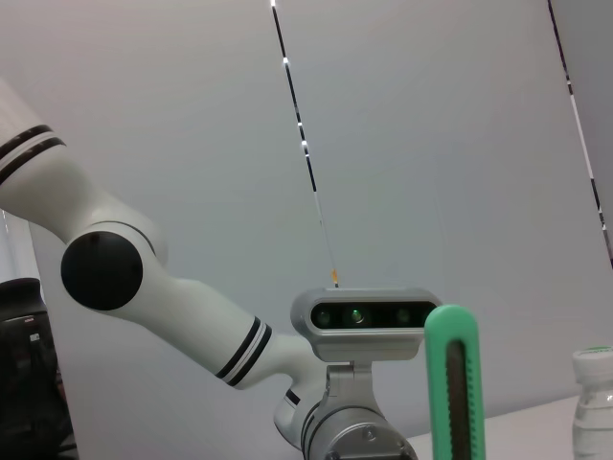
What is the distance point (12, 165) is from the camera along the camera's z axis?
0.428m

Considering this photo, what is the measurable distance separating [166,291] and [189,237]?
40.0cm

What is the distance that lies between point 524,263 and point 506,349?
13.0 cm

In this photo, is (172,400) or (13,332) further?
(13,332)

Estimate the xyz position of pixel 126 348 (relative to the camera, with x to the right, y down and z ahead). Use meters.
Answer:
(-0.269, 0.169, 0.843)

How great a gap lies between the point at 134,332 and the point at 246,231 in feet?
0.710

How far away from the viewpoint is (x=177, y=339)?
1.554 ft

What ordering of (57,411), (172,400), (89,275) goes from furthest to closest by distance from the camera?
(57,411)
(172,400)
(89,275)

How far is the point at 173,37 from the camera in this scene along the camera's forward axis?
0.859 meters

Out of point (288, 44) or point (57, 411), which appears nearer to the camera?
point (288, 44)

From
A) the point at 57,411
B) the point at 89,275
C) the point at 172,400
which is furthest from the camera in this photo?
the point at 57,411

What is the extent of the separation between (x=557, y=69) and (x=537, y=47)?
0.045 m

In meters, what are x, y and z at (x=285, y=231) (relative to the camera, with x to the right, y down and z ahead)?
(-0.041, 0.000, 0.862)

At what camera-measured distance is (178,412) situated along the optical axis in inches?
33.22

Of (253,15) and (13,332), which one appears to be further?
(13,332)

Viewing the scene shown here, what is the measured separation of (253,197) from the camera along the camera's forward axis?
0.860 m

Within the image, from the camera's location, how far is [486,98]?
872mm

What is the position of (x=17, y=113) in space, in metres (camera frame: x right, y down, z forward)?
(-0.222, -0.089, 0.440)

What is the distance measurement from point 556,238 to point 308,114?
410mm

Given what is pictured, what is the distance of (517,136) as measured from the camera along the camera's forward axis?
87.1 cm

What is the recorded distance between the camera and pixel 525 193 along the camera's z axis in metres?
0.868

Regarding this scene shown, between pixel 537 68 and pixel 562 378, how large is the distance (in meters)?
0.460

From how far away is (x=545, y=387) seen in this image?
33.88 inches
